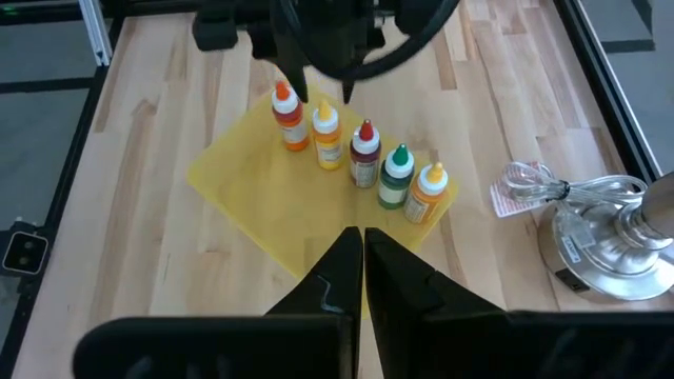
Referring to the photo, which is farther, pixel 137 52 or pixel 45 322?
pixel 137 52

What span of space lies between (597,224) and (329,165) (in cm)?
30.0

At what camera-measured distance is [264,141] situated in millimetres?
471

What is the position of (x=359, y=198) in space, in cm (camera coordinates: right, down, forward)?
(3.1, 1.4, 43.0)

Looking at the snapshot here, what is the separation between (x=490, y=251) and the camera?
394 millimetres

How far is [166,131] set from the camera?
1.599 ft

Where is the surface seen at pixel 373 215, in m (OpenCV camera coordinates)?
(0.047, 0.034, 0.420)

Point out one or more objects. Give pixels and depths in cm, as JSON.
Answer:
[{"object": "flat yellow tray", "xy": [284, 200], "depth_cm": 43.4}]

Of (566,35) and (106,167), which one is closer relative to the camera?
(106,167)

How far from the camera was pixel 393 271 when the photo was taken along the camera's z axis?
0.077 metres

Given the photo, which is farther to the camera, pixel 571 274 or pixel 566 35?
pixel 566 35

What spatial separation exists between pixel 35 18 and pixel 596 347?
0.850 m

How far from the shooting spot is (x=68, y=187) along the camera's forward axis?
18.00 inches

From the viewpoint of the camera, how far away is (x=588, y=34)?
0.499m

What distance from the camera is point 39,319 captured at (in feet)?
1.276

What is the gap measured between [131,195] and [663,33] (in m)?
2.021

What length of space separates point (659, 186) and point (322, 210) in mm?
322

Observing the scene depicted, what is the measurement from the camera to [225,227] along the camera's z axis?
0.423 meters
